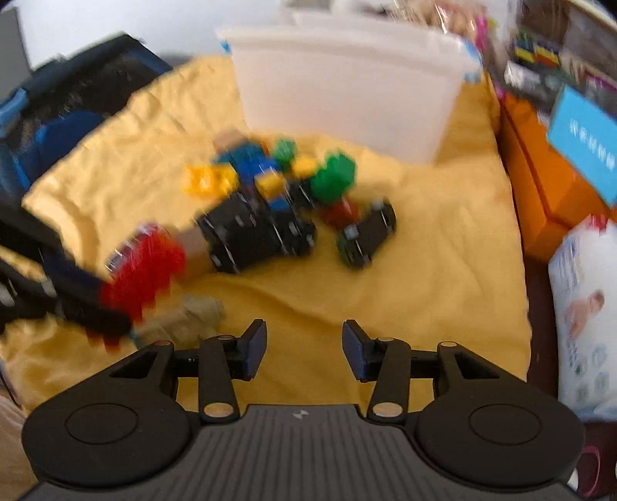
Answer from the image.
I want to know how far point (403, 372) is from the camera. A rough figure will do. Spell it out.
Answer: seven centimetres
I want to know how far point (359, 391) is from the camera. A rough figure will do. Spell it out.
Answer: fifteen centimetres
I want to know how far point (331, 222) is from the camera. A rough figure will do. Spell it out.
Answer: twenty-two centimetres
